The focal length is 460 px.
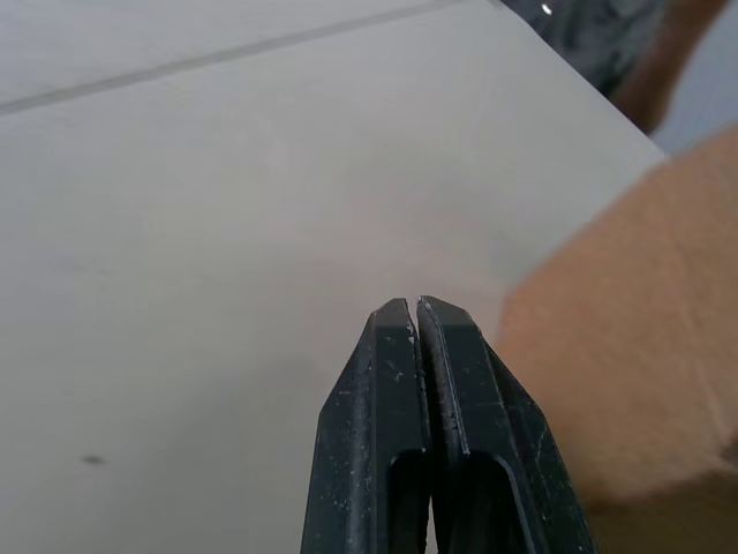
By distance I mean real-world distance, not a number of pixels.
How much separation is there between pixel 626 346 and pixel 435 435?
5.8cm

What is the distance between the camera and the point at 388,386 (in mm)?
65

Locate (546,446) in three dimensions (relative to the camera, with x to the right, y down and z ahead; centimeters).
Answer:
(2.4, 2.4, 6.1)

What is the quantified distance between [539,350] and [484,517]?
72mm

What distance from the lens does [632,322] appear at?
100 millimetres

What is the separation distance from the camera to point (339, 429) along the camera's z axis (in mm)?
64

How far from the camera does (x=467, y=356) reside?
70 millimetres

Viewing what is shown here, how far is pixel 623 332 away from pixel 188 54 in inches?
7.25

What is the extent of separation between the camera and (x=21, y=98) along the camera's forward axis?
136 mm

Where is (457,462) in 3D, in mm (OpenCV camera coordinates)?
(11, 24, 57)

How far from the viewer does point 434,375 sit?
70 mm

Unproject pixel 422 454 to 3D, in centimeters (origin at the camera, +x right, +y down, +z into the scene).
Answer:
(0.7, 2.3, 5.8)

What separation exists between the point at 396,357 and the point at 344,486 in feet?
0.067

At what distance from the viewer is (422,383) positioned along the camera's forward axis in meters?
0.067

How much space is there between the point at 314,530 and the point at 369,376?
2.2 centimetres

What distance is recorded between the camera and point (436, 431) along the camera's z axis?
63 mm

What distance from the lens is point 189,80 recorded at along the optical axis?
0.174 meters
